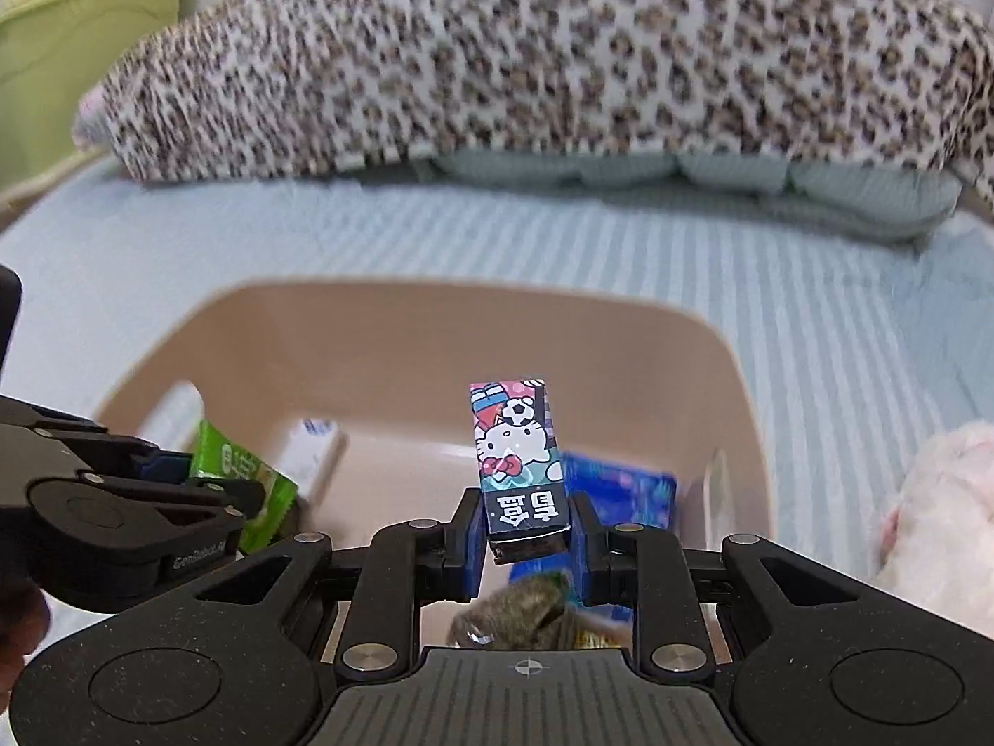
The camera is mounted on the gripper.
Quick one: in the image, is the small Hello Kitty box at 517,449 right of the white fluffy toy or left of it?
left

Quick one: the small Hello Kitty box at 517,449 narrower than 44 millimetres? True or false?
true

